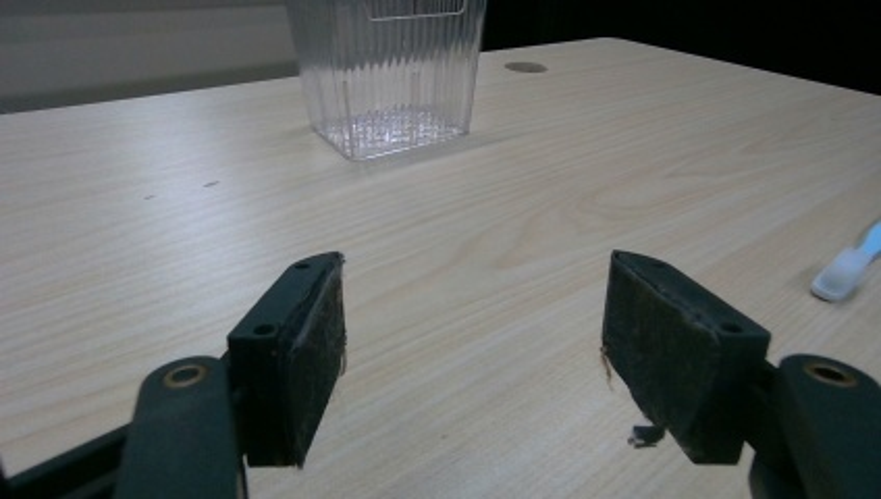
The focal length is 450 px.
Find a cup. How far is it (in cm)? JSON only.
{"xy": [385, 71], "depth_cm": 26.8}
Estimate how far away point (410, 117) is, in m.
0.297
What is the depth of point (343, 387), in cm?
15.2
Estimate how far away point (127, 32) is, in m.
1.240
